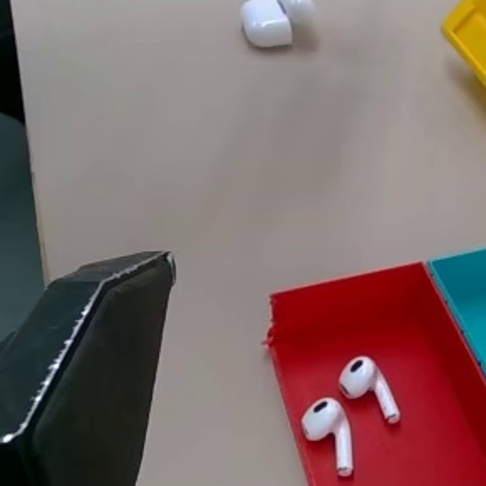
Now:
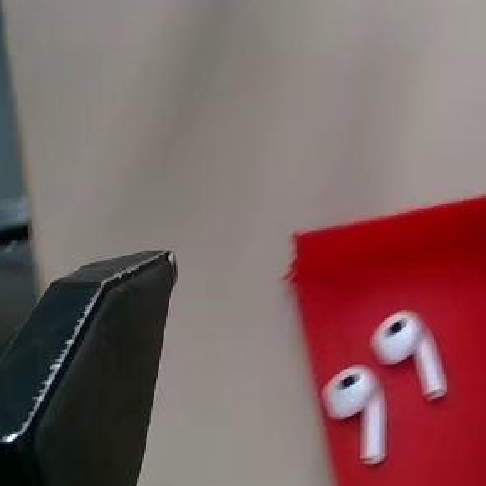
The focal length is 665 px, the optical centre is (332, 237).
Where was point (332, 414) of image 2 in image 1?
[308, 436]
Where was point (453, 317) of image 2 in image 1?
[402, 363]
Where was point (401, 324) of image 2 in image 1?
[361, 362]
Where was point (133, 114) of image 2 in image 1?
[135, 235]
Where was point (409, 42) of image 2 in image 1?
[352, 182]
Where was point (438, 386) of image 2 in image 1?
[395, 411]
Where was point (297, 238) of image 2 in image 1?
[274, 299]
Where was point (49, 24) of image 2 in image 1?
[68, 178]
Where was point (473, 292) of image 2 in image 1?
[417, 344]
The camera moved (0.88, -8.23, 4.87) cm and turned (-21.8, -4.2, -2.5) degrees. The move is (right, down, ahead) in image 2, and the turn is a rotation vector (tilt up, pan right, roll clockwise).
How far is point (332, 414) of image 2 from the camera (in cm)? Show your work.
Match in image 1: (308, 436)
Lens distortion: small
Without the rotation = (308, 436) rotated by (21.8, 4.2, 2.5) degrees = (354, 177)
Shift in y = 177 - 414 = -237 px
Pixels from centre = 177 - 237 = -60 px
Depth = (focal length * move down - pixels from centre * move ahead) / shift = (665 * (-8.23) - (-60) * 4.87) / (-237) = (-5472.95 - (-292.2)) / (-237) = -5180.75 / (-237) = 21.9 cm
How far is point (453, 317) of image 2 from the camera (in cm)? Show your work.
Match in image 1: (402, 363)
Lens distortion: small
Without the rotation = (402, 363) rotated by (21.8, 4.2, 2.5) degrees = (452, 111)
Shift in y = 111 - 317 = -206 px
Pixels from centre = 111 - 237 = -126 px
Depth = (focal length * move down - pixels from centre * move ahead) / shift = (665 * (-8.23) - (-126) * 4.87) / (-206) = (-5472.95 - (-613.62)) / (-206) = -4859.33 / (-206) = 23.6 cm
